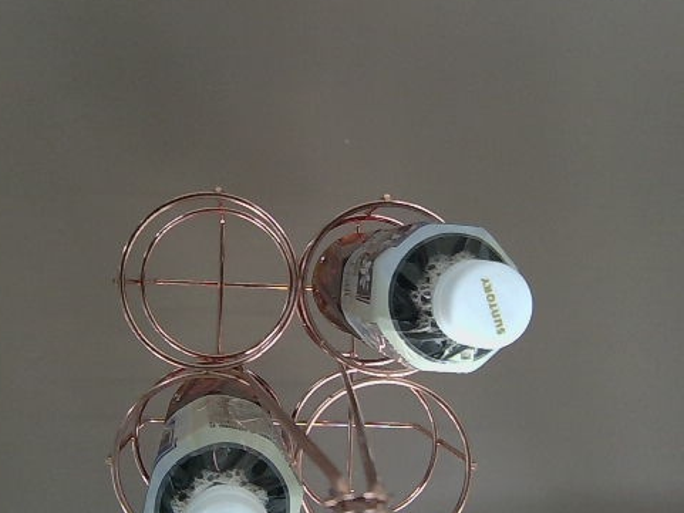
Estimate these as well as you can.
(1) How far off is the surface at (71, 169) from whoever took this picture?
Solution: Close to 50.2 cm.
(2) Does the surface at (545, 230) lie beyond 28 cm of the camera? True or false?
Solution: true
(3) how far apart the surface at (469, 121) and the surface at (211, 101)
Solution: They're about 20.4 cm apart.
